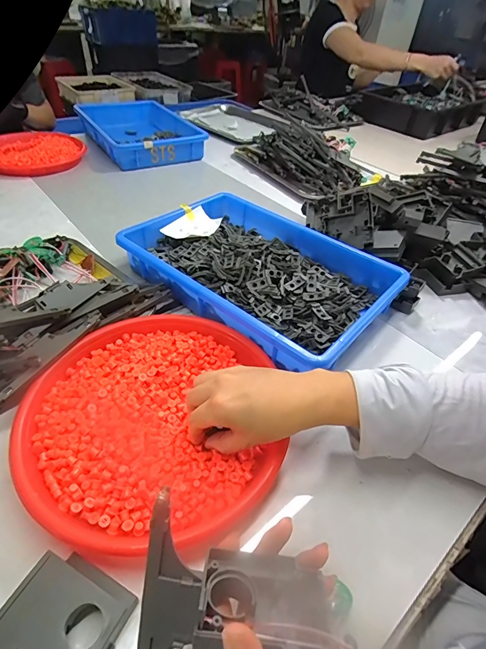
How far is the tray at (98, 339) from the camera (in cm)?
35.6
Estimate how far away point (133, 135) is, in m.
0.957
